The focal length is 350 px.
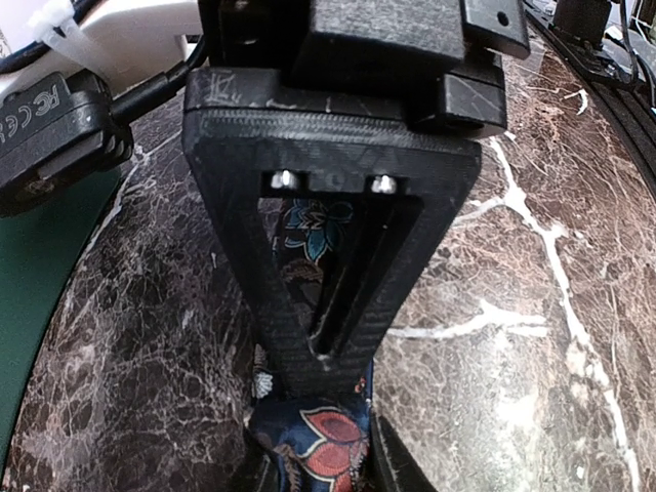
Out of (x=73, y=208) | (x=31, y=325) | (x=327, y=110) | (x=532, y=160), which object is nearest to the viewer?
(x=327, y=110)

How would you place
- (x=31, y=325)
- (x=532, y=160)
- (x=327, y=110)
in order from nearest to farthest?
(x=327, y=110), (x=31, y=325), (x=532, y=160)

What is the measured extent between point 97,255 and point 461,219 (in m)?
0.18

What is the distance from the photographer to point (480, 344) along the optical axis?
0.12 metres

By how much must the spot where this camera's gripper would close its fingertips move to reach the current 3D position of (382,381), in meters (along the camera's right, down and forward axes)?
(0.020, -0.007, 0.023)

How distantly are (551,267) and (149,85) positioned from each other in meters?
0.17

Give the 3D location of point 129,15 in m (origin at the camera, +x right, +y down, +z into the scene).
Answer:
(-0.043, -0.053, 0.060)

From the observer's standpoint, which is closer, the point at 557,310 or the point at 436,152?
the point at 436,152

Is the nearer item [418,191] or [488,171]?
[418,191]

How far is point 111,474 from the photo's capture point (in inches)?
3.83

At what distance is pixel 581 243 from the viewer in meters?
0.14

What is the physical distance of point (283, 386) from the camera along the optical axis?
92 millimetres

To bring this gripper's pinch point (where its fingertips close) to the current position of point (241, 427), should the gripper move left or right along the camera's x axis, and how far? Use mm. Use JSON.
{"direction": "left", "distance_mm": 29}

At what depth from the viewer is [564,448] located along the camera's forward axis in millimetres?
90

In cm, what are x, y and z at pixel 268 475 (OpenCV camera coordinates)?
(-1.1, 4.8, 6.3)

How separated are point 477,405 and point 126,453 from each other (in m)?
0.13

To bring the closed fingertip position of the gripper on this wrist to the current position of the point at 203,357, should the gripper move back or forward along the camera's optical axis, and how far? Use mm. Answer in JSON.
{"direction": "forward", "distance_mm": 33}

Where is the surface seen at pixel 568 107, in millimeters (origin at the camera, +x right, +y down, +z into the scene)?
(191, -108, 208)

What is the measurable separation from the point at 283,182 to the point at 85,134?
5.0 centimetres

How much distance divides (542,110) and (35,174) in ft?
0.93

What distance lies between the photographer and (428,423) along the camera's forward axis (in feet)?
0.34

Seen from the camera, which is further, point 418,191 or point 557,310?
point 557,310

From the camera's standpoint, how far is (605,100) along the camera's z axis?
21.6 cm

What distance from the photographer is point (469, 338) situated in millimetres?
121

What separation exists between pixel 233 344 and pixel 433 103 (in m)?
0.11

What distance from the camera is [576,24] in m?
0.25

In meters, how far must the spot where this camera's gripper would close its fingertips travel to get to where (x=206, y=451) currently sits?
0.05
